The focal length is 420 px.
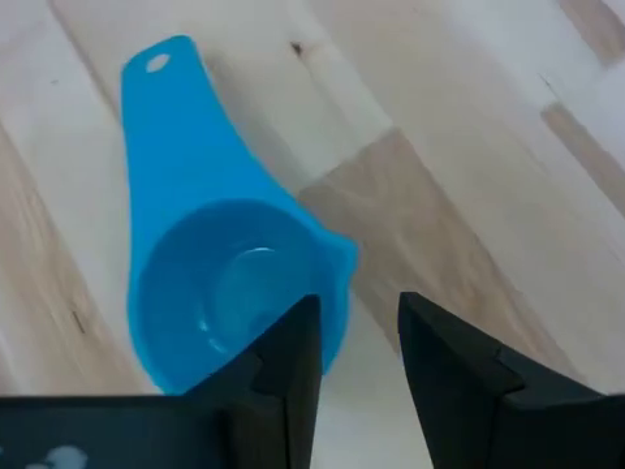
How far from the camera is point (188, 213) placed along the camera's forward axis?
0.130 meters

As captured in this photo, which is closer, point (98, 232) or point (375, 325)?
point (375, 325)

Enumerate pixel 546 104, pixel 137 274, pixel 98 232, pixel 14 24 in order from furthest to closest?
pixel 14 24
pixel 98 232
pixel 546 104
pixel 137 274

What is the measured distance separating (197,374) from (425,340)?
0.081 metres

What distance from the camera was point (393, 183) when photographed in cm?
15.5

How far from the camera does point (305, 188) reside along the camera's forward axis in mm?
160

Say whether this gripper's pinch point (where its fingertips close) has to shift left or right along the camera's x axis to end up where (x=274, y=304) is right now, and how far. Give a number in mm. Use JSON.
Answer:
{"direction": "left", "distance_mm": 26}

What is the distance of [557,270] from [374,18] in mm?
117

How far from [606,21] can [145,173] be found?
0.565 ft

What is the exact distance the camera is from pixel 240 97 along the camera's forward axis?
170 millimetres

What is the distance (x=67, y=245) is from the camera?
172 millimetres

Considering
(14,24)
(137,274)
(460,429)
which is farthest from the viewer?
(14,24)

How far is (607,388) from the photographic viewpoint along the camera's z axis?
0.439ft

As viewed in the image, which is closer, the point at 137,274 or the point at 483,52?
the point at 137,274

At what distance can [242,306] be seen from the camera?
0.153m

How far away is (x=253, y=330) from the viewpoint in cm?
15.1

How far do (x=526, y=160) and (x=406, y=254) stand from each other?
0.178 feet

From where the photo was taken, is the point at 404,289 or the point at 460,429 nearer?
the point at 460,429

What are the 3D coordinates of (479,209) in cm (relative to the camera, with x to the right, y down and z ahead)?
(6.0, -0.9, 14.9)

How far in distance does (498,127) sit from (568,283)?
0.060 meters

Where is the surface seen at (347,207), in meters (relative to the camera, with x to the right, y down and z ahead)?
(0.013, -0.010, 0.156)

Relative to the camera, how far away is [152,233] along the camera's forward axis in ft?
0.429

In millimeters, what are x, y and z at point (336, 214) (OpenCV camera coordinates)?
(9, -7, 157)

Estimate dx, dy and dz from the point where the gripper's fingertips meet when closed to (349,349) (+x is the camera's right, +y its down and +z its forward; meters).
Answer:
(0.001, 0.020, 0.039)

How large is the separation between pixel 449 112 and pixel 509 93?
0.023 metres

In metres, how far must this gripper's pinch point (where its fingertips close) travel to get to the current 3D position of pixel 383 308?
0.042

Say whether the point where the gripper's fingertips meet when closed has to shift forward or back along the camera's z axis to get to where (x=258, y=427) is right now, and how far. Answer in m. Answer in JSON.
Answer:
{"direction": "back", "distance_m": 0.066}
